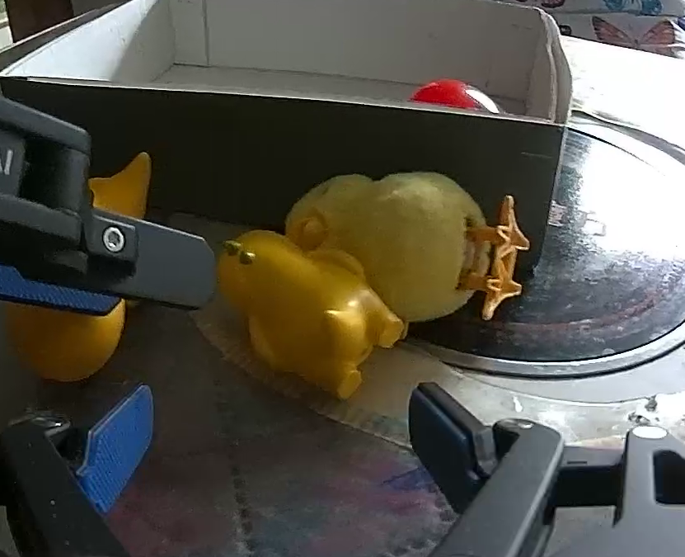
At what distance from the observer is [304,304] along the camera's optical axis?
190mm

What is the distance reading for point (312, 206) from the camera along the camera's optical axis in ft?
0.751

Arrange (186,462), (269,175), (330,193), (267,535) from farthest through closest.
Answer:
(269,175) → (330,193) → (186,462) → (267,535)

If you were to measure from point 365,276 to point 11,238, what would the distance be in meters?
0.137

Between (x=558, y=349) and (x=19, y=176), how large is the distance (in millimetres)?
195

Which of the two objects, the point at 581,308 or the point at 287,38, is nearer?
the point at 581,308

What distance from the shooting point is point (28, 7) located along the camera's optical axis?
2592 millimetres

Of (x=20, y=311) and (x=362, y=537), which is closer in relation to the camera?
(x=362, y=537)

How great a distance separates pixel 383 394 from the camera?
20.4 centimetres

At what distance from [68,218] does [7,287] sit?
0.260 ft

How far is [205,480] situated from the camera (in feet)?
0.576

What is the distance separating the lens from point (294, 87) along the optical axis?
410 mm

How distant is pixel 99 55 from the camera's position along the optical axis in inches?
13.80

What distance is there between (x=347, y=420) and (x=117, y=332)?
81 millimetres

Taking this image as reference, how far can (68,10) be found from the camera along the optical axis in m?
2.672

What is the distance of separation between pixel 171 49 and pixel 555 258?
0.326m

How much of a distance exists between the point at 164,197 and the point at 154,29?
0.188m

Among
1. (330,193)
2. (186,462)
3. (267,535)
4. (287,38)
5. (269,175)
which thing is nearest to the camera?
(267,535)

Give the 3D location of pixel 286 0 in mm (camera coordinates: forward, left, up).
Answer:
(395, 36, 192)

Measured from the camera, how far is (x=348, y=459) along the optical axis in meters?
0.183

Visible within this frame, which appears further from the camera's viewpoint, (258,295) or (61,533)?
(258,295)

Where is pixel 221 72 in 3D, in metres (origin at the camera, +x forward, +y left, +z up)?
(0.431, 0.088, 0.153)

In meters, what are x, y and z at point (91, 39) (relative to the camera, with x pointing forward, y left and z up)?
(0.339, 0.155, 0.149)
